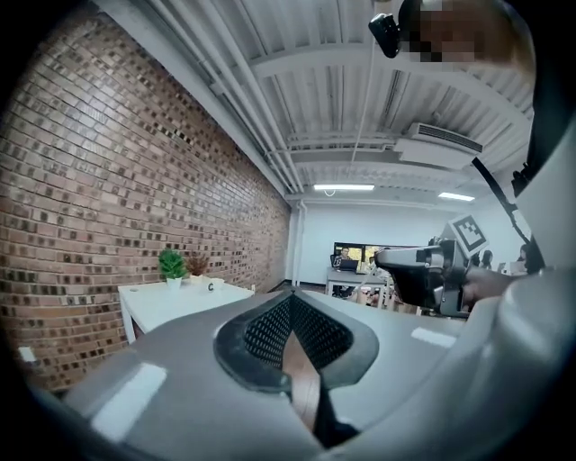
- pixel (266,209) camera depth (feet): 8.4
- pixel (197,123) range from camera (feet): 3.1
- pixel (272,262) camera distance (feet): 9.6
